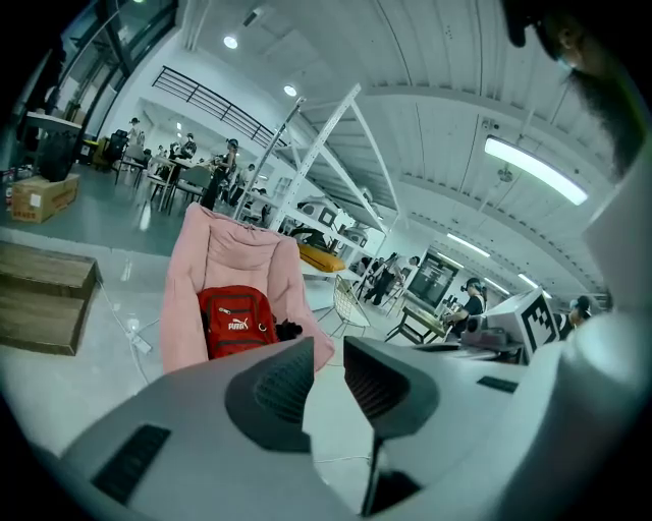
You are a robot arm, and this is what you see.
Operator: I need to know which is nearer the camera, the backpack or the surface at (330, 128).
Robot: The backpack.
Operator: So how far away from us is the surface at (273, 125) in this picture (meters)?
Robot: 4.532 m.
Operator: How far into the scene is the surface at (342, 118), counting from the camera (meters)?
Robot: 0.912 m.
